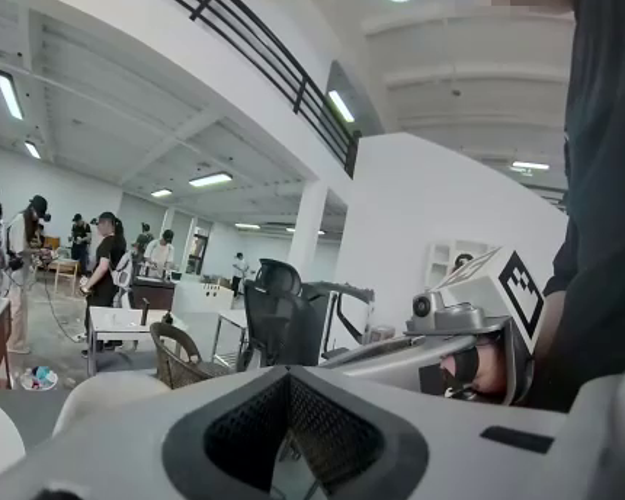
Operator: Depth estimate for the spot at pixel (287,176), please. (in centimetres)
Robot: 356.1
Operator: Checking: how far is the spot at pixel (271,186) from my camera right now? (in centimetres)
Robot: 389.9
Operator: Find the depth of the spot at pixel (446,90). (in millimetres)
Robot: 3286
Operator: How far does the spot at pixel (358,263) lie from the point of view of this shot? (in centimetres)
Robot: 319.2
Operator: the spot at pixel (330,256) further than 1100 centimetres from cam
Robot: No
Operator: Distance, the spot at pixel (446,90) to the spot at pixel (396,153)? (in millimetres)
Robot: 1784
